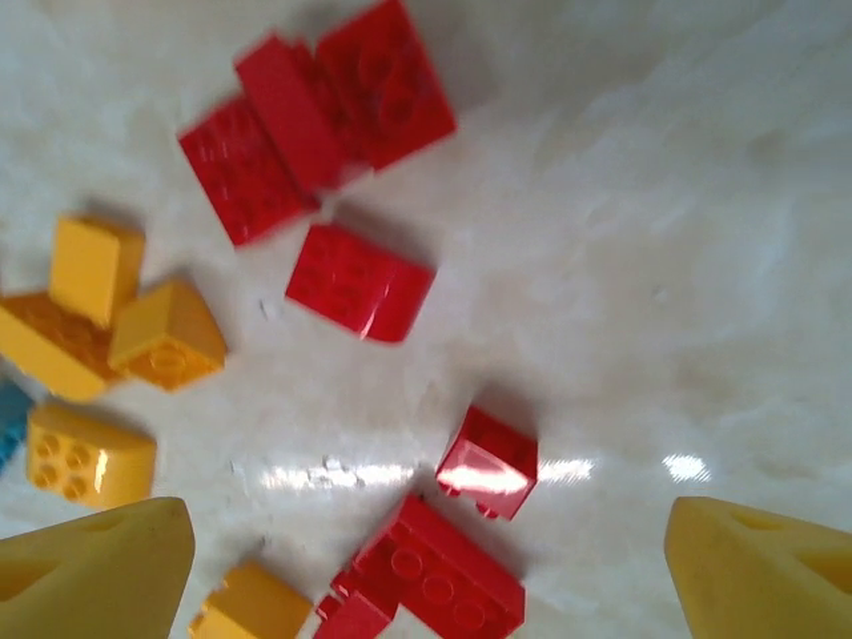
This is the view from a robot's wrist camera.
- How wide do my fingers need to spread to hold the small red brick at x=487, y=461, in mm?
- It's about 32 mm across.
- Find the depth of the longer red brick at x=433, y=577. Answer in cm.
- Its depth is about 20.6 cm.
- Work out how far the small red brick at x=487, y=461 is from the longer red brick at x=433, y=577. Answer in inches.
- Around 2.4 in.
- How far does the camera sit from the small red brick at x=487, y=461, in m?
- About 0.182 m from the camera.
